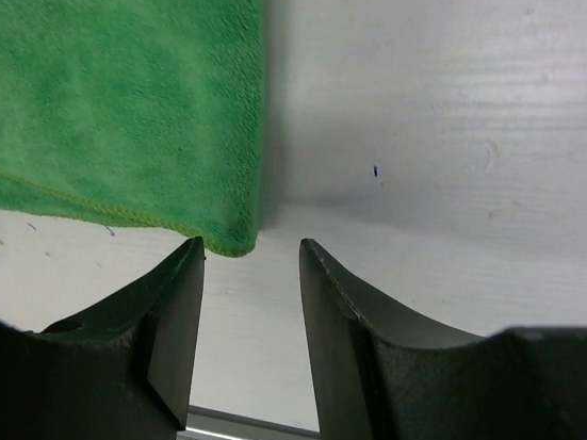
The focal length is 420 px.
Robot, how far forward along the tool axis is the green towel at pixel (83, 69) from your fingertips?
5.0 cm
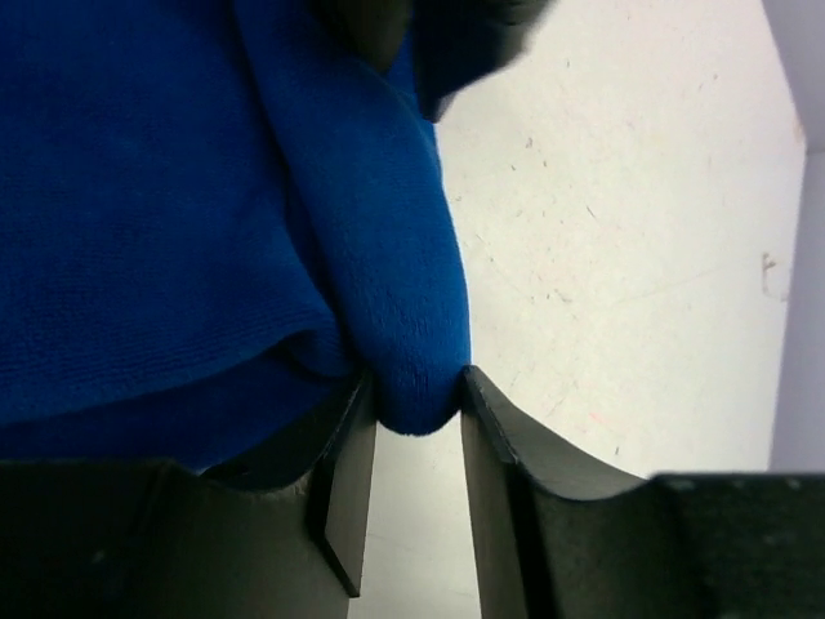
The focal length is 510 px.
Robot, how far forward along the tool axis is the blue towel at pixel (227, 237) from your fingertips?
1.8 cm
